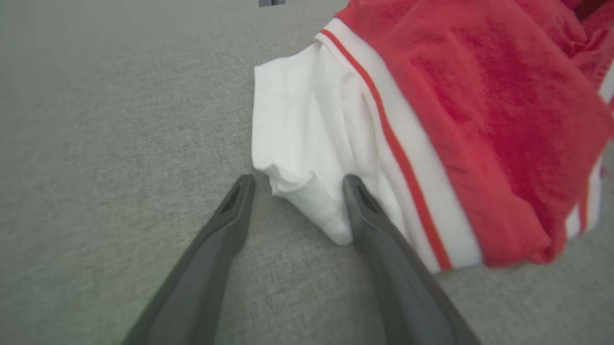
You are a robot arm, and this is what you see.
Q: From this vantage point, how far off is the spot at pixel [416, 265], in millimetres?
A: 64 mm or so.
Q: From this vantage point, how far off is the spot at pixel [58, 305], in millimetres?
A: 72 mm or so.
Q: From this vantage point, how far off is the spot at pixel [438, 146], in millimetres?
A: 85 mm or so.
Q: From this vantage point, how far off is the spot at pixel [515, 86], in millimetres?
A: 84 mm or so.
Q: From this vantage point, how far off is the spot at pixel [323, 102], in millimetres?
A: 119 mm or so.
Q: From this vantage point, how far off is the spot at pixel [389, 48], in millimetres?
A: 110 mm or so.
